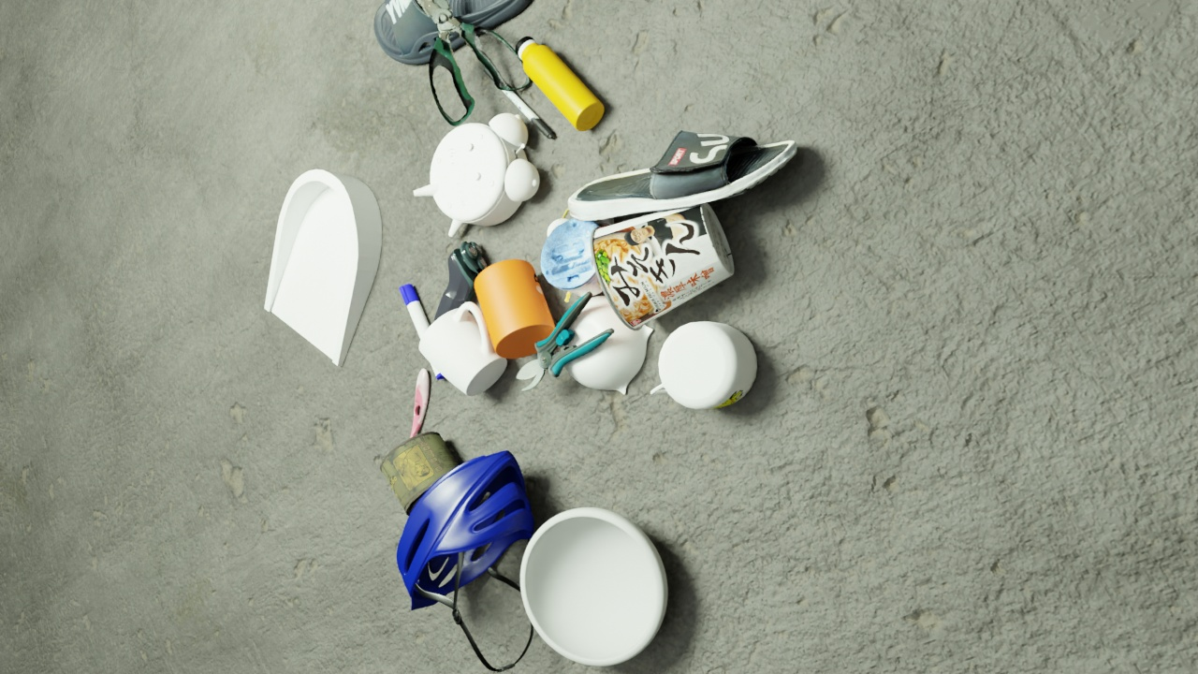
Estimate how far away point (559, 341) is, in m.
0.982
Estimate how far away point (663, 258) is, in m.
0.871
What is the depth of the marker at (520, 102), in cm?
110.0
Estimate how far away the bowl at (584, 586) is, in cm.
99.0
